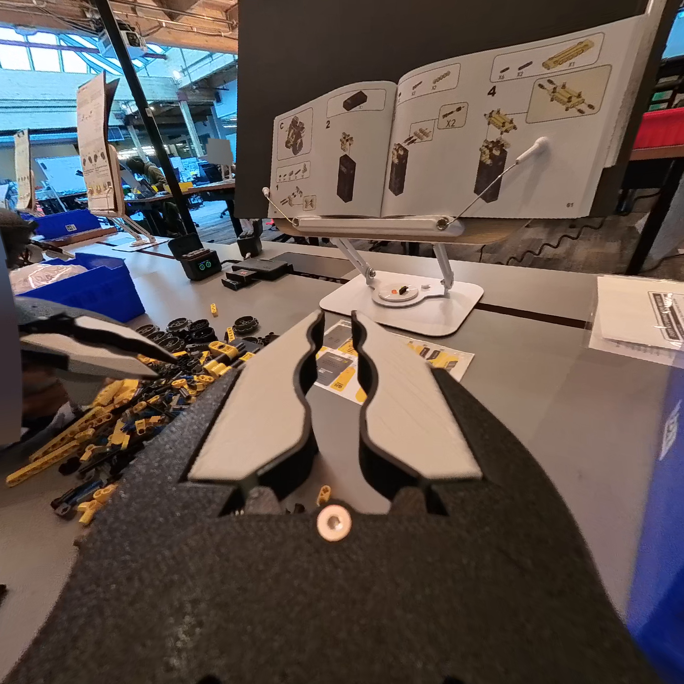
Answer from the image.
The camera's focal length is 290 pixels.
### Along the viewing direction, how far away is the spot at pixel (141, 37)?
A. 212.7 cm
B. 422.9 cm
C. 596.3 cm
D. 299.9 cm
B. 422.9 cm

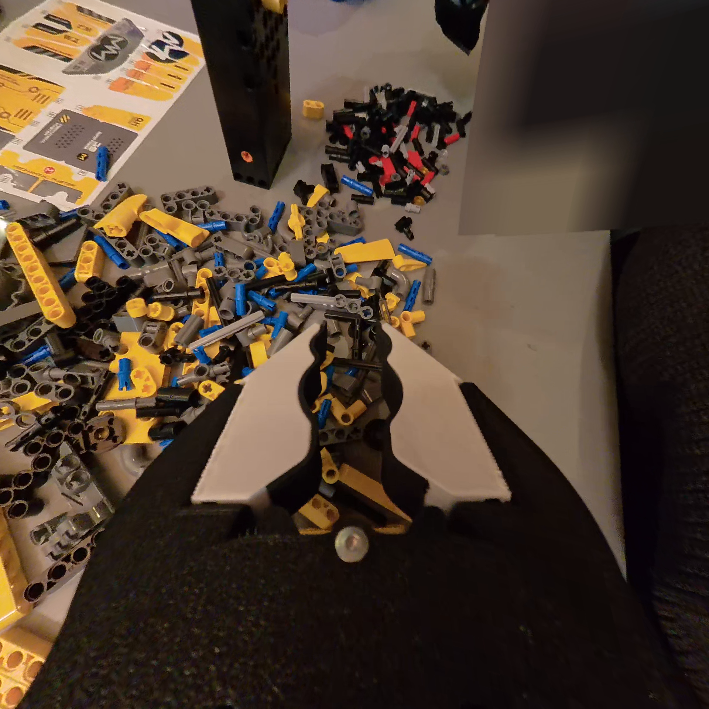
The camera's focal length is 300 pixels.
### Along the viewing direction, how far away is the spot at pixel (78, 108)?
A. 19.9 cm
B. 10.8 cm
A. 19.9 cm

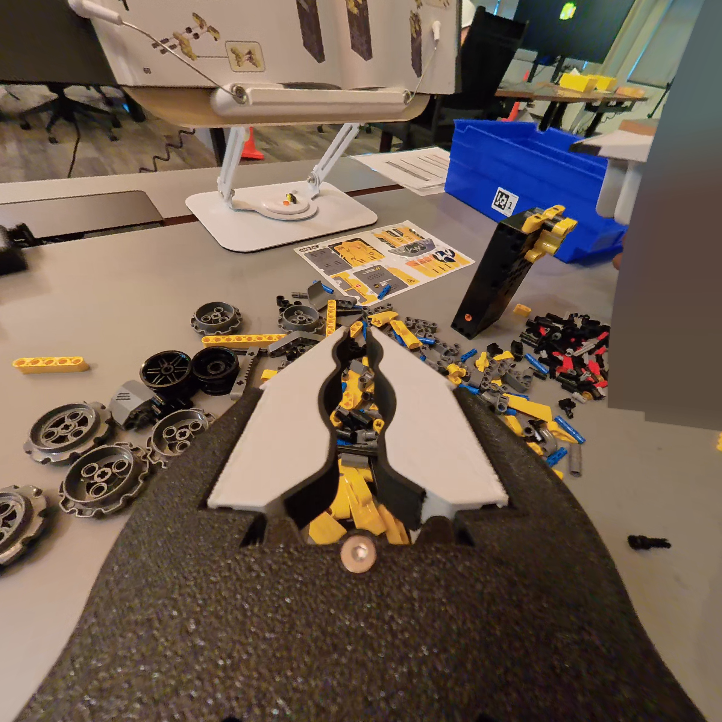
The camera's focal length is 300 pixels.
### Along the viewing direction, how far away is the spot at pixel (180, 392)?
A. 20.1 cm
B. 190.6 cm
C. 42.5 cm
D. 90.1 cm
A. 20.1 cm

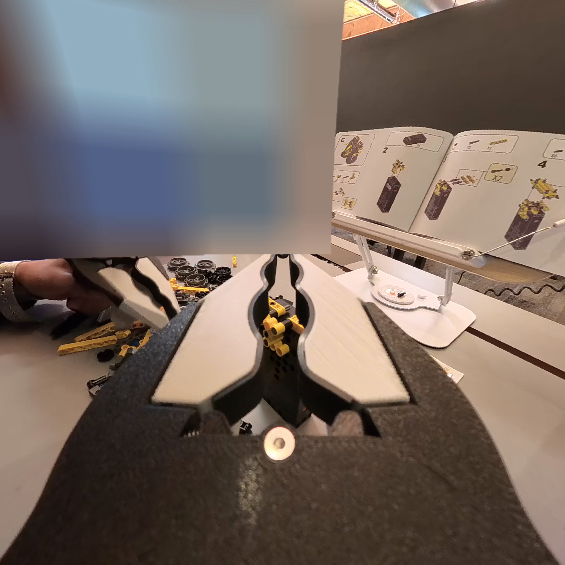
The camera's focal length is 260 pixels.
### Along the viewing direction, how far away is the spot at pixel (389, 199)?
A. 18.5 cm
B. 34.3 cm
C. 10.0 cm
B. 34.3 cm

